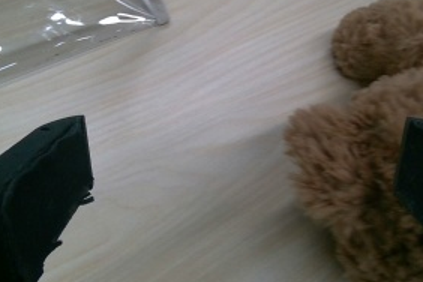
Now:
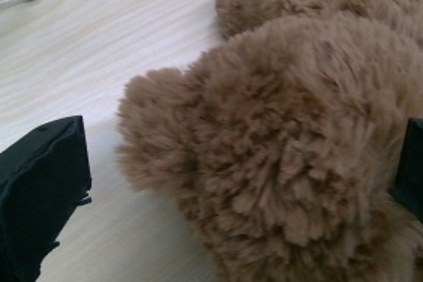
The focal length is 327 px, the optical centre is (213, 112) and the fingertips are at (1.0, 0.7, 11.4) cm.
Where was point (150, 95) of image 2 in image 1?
[325, 130]
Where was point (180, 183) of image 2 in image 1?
[356, 215]
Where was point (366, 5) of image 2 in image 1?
out of view
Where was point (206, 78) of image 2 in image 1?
[381, 119]
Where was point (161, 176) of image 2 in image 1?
[342, 206]
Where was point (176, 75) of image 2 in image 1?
[340, 113]
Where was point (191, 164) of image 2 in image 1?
[366, 198]
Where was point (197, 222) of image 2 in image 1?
[377, 253]
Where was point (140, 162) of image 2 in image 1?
[320, 192]
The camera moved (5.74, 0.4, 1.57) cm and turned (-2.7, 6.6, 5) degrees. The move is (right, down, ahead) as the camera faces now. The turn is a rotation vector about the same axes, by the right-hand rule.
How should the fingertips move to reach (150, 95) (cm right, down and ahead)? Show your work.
Match in image 1: (325, 130)
Lens distortion: small
With the camera's turn undone = (325, 130) rotated by (2.7, -6.6, -5) degrees = (285, 106)
Parallax in x = 285 - 150 = 135 px
Pixels from centre = 285 - 213 = 72 px
Depth = (focal length * move right - pixels from centre * move ahead) / parallax = (327 * 5.74 - 72 * 1.57) / 135 = (1876.98 - 113.04) / 135 = 1763.94 / 135 = 13.1 cm
Right of the camera = (x - centre x) * depth / focal length = (150 - 213) * 13.1 / 327 = -2.5 cm
Down from the camera = (y - centre y) * depth / focal length = (95 - 112) * 13.1 / 327 = -0.7 cm
Offset = (right, down, depth) - fingertips = (-2.5, -0.7, 13.1) - (1.0, 0.7, 11.4) = (-3.5, -1.4, 1.7) cm
Would closing now pinch that exact spot? no
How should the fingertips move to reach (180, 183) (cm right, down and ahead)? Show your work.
Match in image 1: (356, 215)
Lens distortion: small
With the camera's turn undone = (356, 215) rotated by (2.7, -6.6, -5) degrees = (319, 184)
Parallax in x = 319 - 180 = 139 px
Pixels from centre = 319 - 213 = 106 px
Depth = (focal length * move right - pixels from centre * move ahead) / parallax = (327 * 5.74 - 106 * 1.57) / 139 = (1876.98 - 166.42) / 139 = 1710.56 / 139 = 12.3 cm
Right of the camera = (x - centre x) * depth / focal length = (180 - 213) * 12.3 / 327 = -1.2 cm
Down from the camera = (y - centre y) * depth / focal length = (183 - 112) * 12.3 / 327 = 2.7 cm
Offset = (right, down, depth) - fingertips = (-1.2, 2.7, 12.3) - (1.0, 0.7, 11.4) = (-2.2, 2.0, 0.9) cm
Would closing now pinch that exact spot? no
